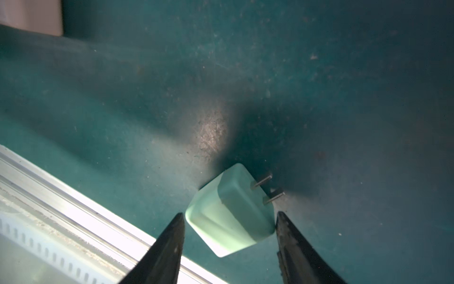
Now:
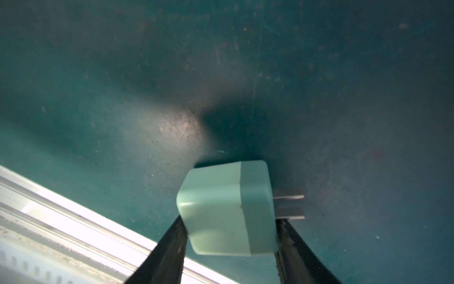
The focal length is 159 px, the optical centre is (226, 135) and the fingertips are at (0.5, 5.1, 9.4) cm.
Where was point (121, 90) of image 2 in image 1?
[125, 112]
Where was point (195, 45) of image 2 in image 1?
[172, 79]
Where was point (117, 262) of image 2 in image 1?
[124, 256]
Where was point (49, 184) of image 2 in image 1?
[75, 185]
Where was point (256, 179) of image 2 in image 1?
[229, 178]
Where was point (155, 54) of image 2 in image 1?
[147, 86]
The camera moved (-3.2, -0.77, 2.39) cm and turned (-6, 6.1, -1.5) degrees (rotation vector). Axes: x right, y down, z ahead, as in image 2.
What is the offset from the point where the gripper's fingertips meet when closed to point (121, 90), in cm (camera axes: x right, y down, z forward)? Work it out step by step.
Match in image 1: (125, 112)
Lens distortion: small
Without the rotation = (125, 112) rotated by (6, -6.1, 1.5) degrees = (98, 89)
Disparity in x = 98 - 121 = -23 px
Pixels from centre = 98 - 226 = -128 px
Depth = (focal length * move right - pixels from centre * move ahead) / disparity = (159 * (-3.2) - (-128) * 2.39) / (-23) = (-508.8 - (-305.92)) / (-23) = -202.88 / (-23) = 8.8 cm
Right of the camera ~ -5.8 cm
Down from the camera ~ -2.3 cm
Offset = (right, down, depth) - fingertips = (-5.8, -2.3, 8.8) - (0.5, 5.1, 9.4) = (-6.3, -7.4, -0.6) cm
Between the fingers? no
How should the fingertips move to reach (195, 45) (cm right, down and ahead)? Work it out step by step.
Match in image 1: (172, 79)
Lens distortion: small
Without the rotation = (172, 79) rotated by (6, -6.1, 1.5) degrees = (151, 55)
Disparity in x = 151 - 195 = -44 px
Pixels from centre = 151 - 226 = -75 px
Depth = (focal length * move right - pixels from centre * move ahead) / disparity = (159 * (-3.2) - (-75) * 2.39) / (-44) = (-508.8 - (-179.25)) / (-44) = -329.55 / (-44) = 7.5 cm
Right of the camera ~ -1.5 cm
Down from the camera ~ -3.9 cm
Offset = (right, down, depth) - fingertips = (-1.5, -3.9, 7.5) - (0.5, 5.1, 9.4) = (-2.0, -9.0, -1.9) cm
Between the fingers? no
